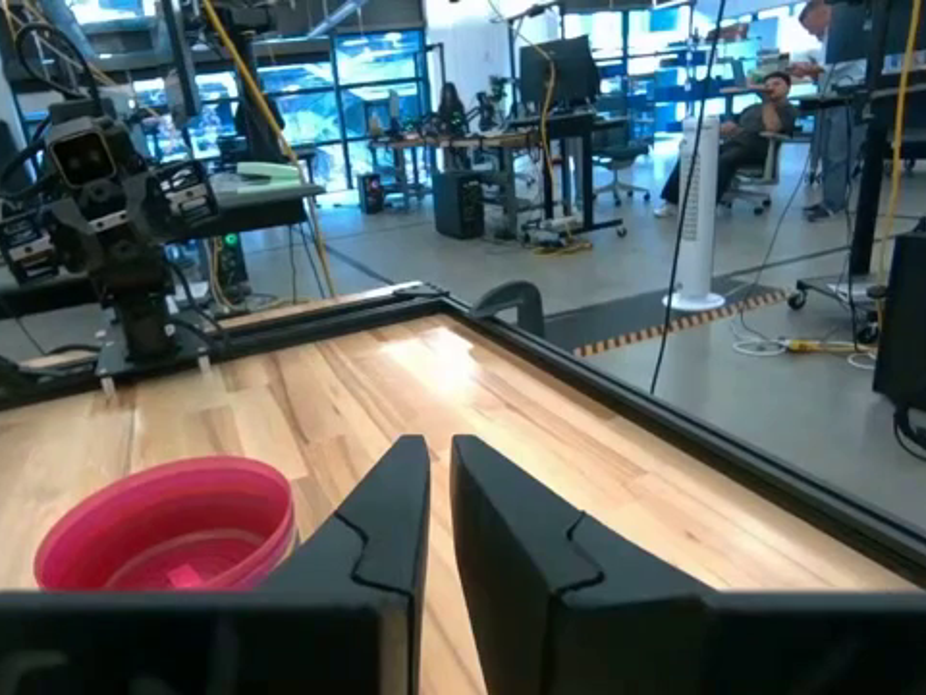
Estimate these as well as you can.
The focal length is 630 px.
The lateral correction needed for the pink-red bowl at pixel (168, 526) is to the left.
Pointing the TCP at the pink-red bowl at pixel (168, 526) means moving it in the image down.
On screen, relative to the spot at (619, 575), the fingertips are higher.
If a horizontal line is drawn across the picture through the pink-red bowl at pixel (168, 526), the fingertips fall above it.
